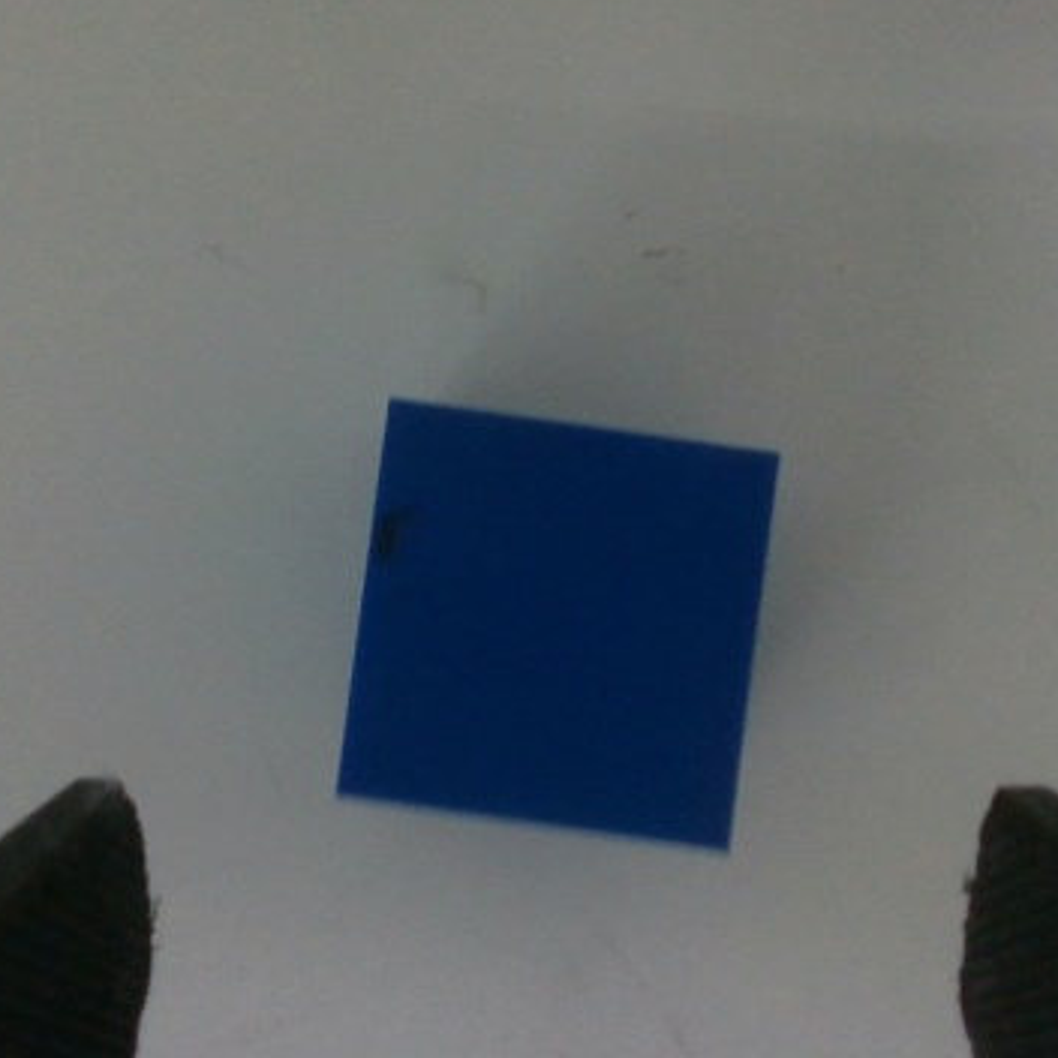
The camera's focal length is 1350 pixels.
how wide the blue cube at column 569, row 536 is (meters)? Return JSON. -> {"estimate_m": 0.049}
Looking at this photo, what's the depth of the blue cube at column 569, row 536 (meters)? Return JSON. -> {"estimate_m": 0.172}
